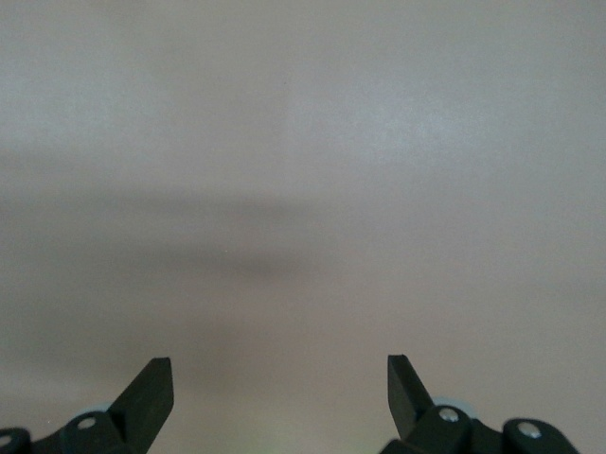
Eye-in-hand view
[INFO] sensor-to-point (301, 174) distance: 561 mm
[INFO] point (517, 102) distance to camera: 512 mm
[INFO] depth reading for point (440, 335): 593 mm
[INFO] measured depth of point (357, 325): 602 mm
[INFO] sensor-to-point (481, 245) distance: 558 mm
